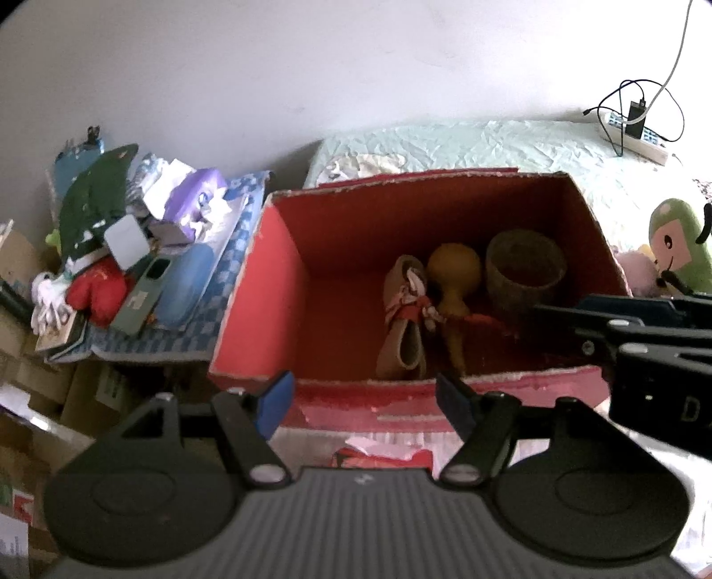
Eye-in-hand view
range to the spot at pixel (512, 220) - 11.7in
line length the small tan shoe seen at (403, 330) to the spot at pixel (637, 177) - 19.1in
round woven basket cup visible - yes
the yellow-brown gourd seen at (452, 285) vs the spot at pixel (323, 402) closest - the spot at pixel (323, 402)
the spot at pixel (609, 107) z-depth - 17.6in
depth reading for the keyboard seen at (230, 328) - not in view
